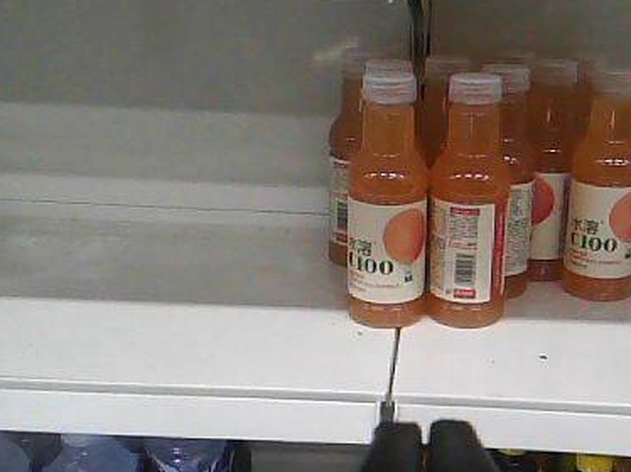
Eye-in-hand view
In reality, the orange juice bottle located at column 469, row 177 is 0.059 m wide.
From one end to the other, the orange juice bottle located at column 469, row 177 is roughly 0.195 m.
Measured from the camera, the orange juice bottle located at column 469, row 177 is 0.626 m away.
